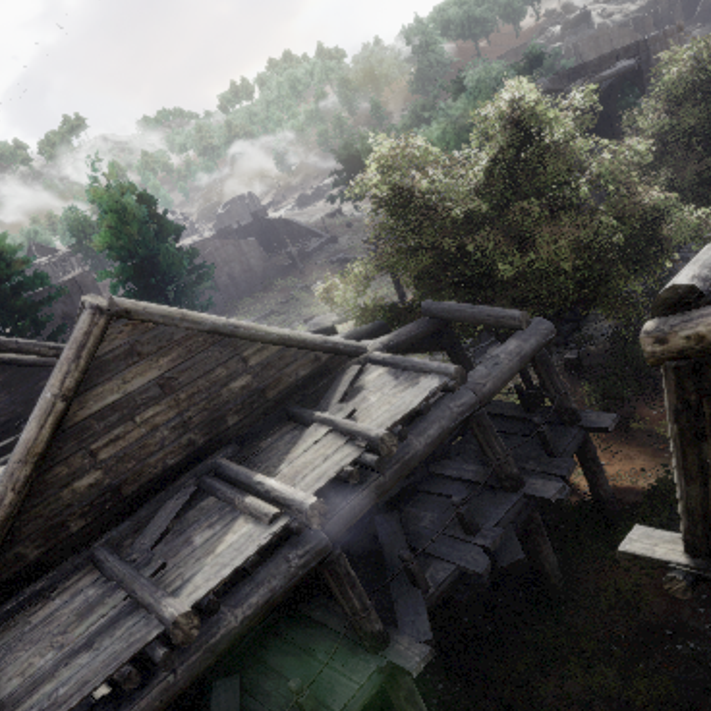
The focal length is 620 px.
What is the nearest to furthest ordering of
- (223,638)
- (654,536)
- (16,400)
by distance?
(654,536) → (223,638) → (16,400)

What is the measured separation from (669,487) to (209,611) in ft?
37.5

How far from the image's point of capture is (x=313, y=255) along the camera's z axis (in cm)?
6052

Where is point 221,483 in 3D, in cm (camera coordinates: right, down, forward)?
(-213, 205, 959)

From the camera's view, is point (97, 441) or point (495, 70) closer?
point (97, 441)

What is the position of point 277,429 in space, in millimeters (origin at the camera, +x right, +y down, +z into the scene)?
(-1420, 1362, 11015)

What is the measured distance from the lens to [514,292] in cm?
1536

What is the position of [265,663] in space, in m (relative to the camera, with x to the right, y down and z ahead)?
(-1.48, 5.07, 9.79)

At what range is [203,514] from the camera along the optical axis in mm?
9165

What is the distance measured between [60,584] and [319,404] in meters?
5.12

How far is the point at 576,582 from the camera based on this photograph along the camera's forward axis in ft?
41.6

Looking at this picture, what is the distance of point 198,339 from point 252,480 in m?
2.60

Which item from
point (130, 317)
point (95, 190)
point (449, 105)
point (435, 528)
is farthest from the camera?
point (449, 105)

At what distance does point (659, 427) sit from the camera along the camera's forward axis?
17.6 meters

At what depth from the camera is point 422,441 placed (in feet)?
33.9

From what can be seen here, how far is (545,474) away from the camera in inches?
481

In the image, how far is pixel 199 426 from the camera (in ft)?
33.8

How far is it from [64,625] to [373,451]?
5.00 m

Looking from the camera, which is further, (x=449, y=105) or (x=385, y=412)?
(x=449, y=105)

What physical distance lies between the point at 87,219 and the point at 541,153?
66962 mm

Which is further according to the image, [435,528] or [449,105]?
[449,105]

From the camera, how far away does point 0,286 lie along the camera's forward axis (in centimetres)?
3177

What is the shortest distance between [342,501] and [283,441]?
186 centimetres
